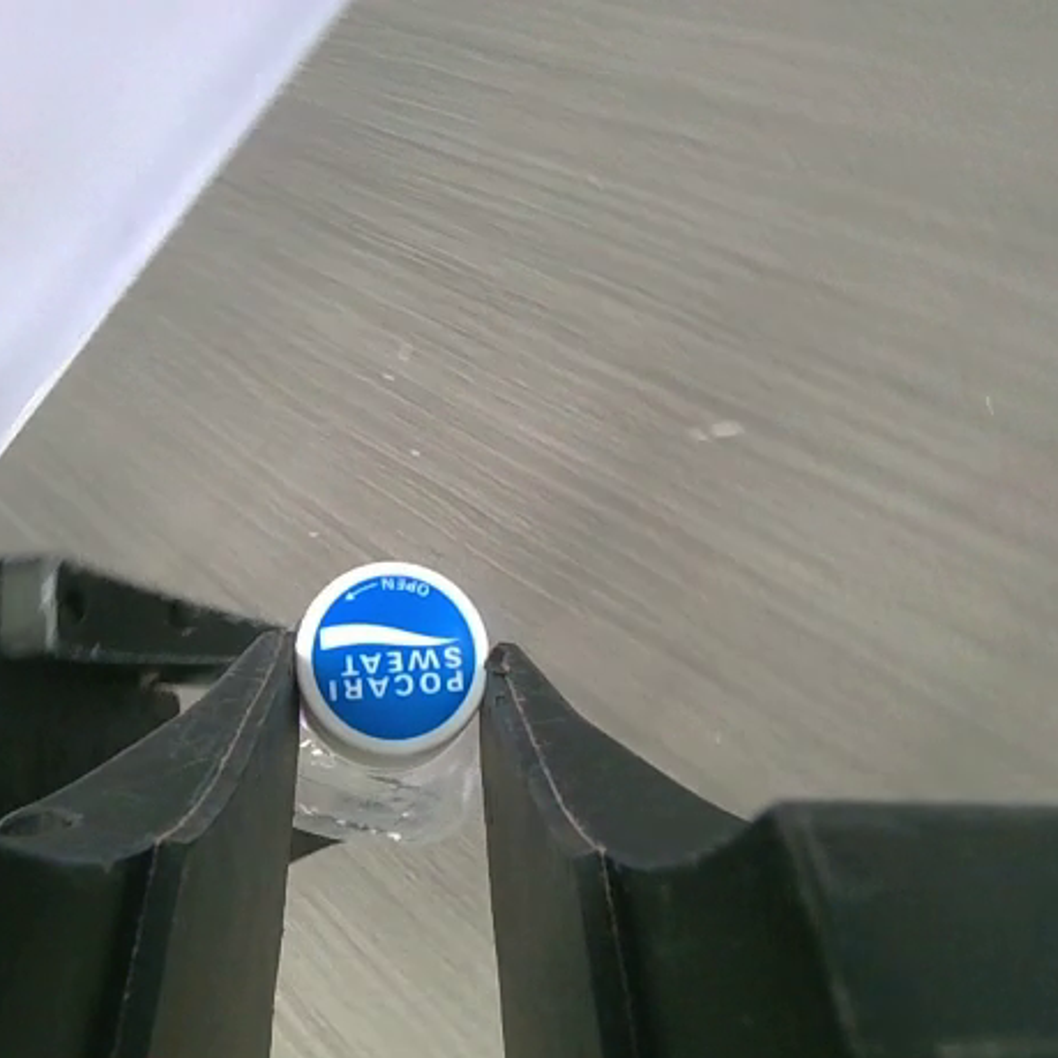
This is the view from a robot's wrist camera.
| estimated width of the blue label seen at column 395, row 646 | 24 millimeters |
| range to the blue label seen at column 395, row 646 | 134 millimeters |
